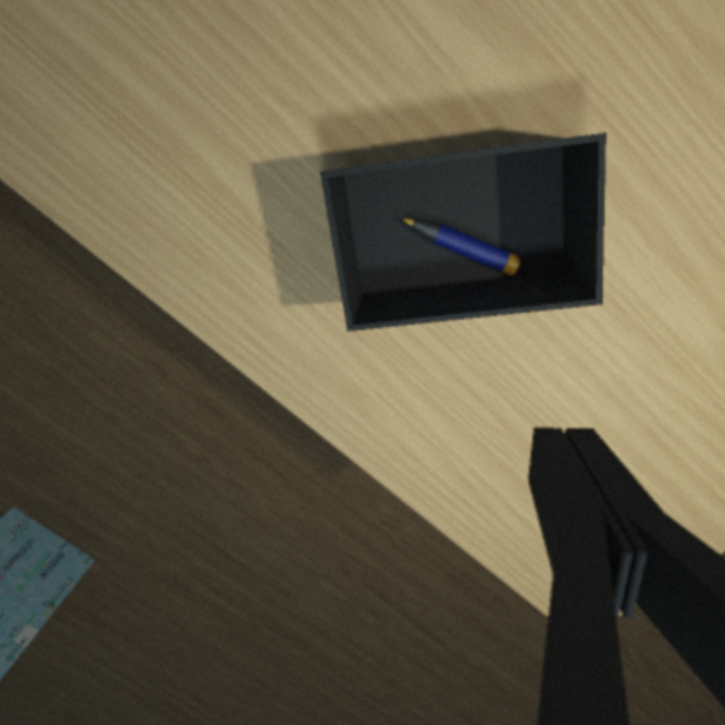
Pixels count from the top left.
what is distance of the bin at (484, 206) to the camera
(Unit: centimetres) Digits only.
38.3
What is the depth value of the marker at (468, 246) in centimetres? Digits only.
38.1
Would you say point (383, 671) is behind point (119, 317), depth-wise, from the camera's view?
Yes.
In terms of depth, which comes first from the camera: point (127, 677) or point (87, 532)?
point (87, 532)
